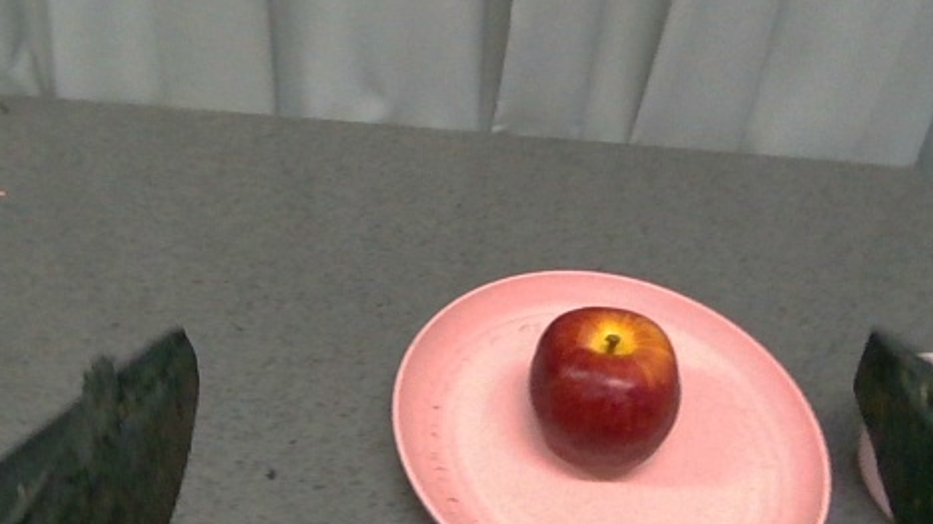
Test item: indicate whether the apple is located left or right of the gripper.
Right!
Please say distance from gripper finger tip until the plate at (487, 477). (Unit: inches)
The plate is 13.1 in away.
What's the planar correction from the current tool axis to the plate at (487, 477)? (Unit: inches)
Move the gripper 0.5 in right and 10.4 in down.
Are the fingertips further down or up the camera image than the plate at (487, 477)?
The fingertips are further up in the camera image.
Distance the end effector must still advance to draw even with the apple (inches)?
8.1 in or so.
